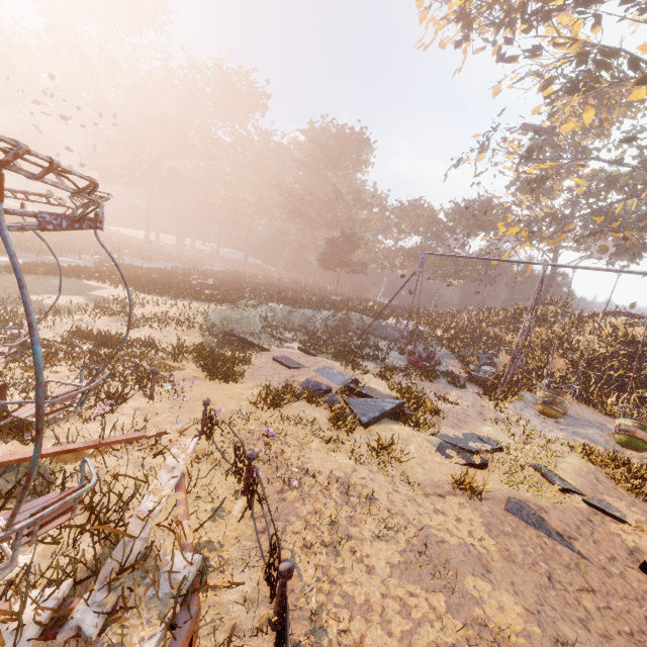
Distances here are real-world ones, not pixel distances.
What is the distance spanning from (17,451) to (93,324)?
848 cm

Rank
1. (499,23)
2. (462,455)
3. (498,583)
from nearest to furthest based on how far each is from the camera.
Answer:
(498,583), (462,455), (499,23)

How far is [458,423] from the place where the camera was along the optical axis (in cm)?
1059

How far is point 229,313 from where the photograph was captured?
1744 cm

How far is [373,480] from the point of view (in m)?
6.17

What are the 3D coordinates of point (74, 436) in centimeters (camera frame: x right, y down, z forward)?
(-446, 202, 579)

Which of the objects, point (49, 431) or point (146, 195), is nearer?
point (49, 431)

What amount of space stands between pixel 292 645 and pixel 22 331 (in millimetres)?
11305

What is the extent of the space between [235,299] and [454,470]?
15934mm

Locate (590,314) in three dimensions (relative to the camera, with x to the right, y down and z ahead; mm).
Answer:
(20832, -669, 25203)

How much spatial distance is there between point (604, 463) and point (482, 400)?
4.68 metres

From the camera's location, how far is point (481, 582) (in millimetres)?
4281

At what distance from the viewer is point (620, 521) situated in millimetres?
6840

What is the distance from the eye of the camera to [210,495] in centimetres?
476

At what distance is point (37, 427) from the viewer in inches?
70.0

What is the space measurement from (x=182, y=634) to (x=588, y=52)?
26.8 meters

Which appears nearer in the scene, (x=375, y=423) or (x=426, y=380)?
(x=375, y=423)

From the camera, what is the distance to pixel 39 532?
8.22 feet

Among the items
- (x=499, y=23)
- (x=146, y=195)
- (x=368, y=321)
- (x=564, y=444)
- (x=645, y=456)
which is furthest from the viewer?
(x=146, y=195)

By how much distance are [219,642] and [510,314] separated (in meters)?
32.1

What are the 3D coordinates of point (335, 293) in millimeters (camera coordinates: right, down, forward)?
(1595, -4091, 44375)

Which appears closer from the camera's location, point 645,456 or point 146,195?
point 645,456

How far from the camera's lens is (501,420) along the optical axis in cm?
1137
